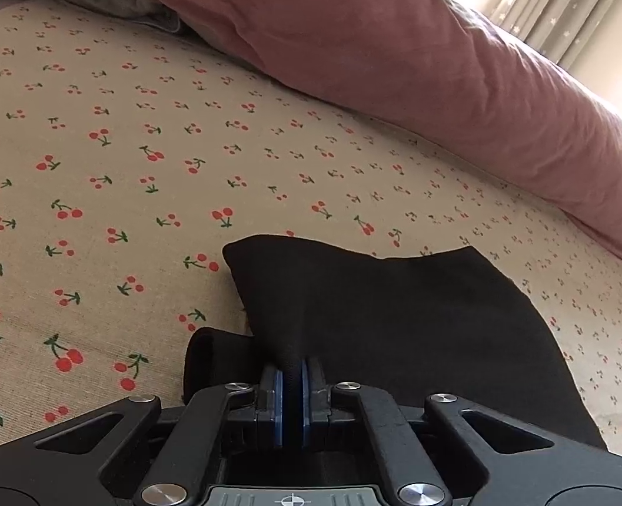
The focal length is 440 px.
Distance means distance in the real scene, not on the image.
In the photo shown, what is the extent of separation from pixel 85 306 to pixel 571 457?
17.9 centimetres

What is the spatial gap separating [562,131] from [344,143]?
1.021 feet

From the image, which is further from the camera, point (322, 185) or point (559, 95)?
point (559, 95)

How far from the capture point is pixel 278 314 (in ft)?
0.586

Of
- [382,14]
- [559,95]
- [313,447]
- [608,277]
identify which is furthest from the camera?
[608,277]

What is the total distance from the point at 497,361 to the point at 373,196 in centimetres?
16.7

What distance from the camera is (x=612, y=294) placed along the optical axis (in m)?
0.496

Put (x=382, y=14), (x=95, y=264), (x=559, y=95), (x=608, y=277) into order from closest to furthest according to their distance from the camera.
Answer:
(x=95, y=264) < (x=382, y=14) < (x=559, y=95) < (x=608, y=277)

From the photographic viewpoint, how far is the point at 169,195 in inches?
9.49

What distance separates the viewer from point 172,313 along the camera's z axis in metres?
0.189

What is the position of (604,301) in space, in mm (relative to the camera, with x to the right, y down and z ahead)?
(369, 59, 459)

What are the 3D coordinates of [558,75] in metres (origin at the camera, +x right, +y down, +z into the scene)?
(0.334, -0.237, 0.487)

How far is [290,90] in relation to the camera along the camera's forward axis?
1.392 ft

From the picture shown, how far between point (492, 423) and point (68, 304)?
16.4 centimetres

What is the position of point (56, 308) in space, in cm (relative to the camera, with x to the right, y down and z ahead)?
(-10.7, 2.3, 16.1)

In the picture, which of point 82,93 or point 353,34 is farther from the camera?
point 353,34

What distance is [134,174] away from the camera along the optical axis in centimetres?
23.9

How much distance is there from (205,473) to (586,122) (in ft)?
2.042

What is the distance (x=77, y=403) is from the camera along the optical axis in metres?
0.140

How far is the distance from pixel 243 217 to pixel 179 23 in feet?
0.999

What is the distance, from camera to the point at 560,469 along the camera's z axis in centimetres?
6.0

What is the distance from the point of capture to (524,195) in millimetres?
574
